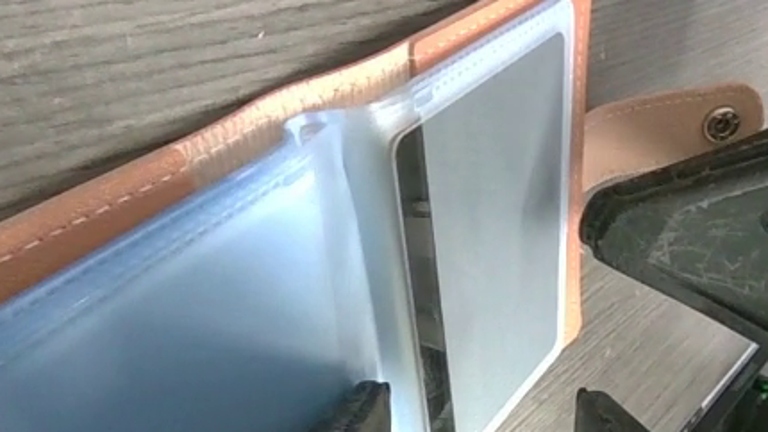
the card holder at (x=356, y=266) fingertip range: 3.8cm
